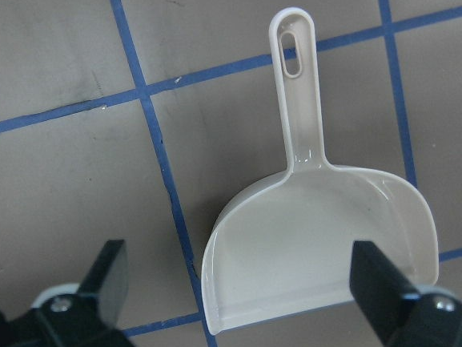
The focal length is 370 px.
**Question:** What is the real-world size of the dustpan handle at its longest? Round it.
**Answer:** Approximately 15 cm.

**Question:** Could a parallel gripper set to 6 cm close around the dustpan handle?
**Answer:** Yes.

**Question:** depth of the dustpan handle
Round it.
**Answer:** Approximately 35 cm.

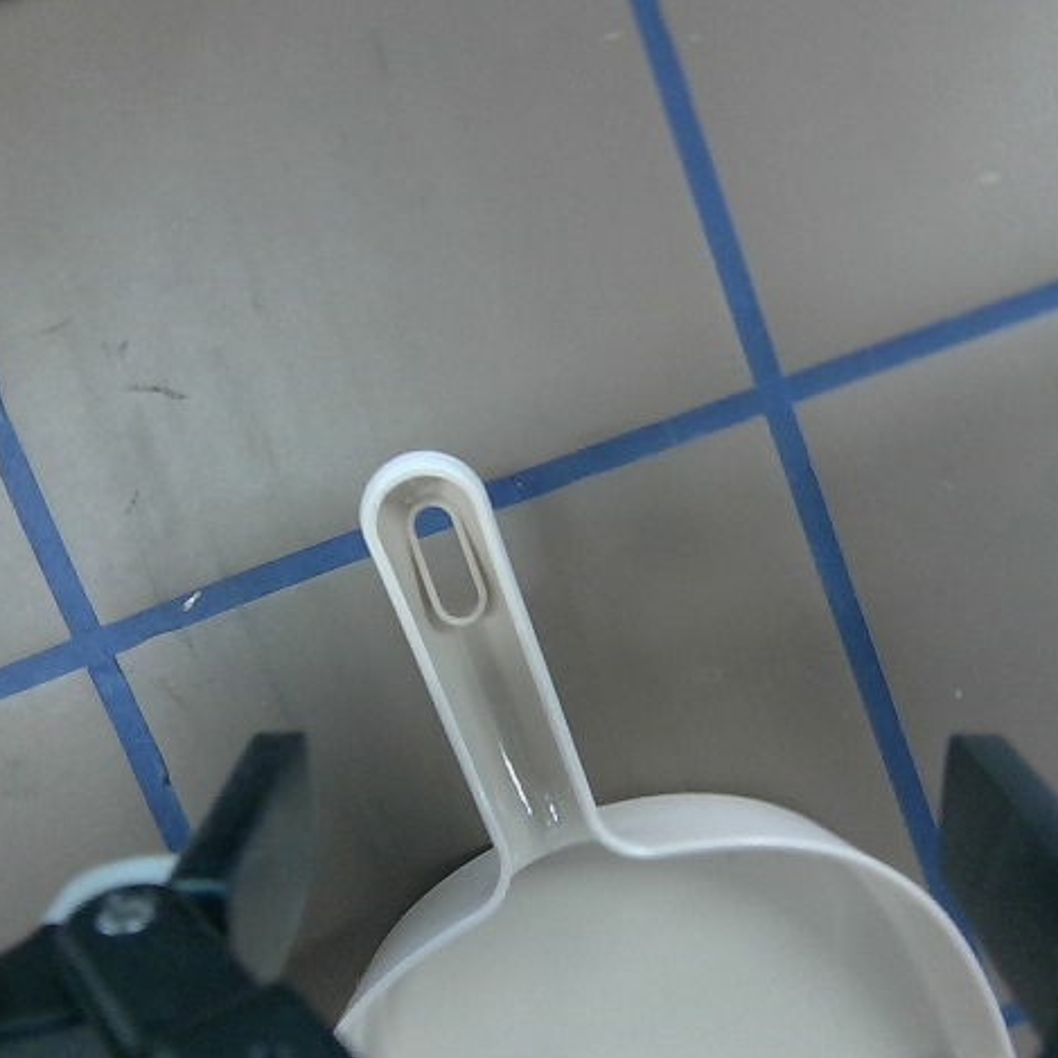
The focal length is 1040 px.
**Question:** depth of the dustpan handle
Round it.
**Answer:** Approximately 35 cm.

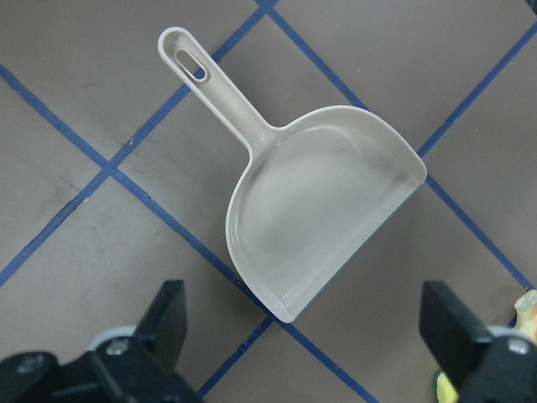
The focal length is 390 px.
**Question:** depth of the dustpan handle
Round it.
**Answer:** Approximately 42 cm.

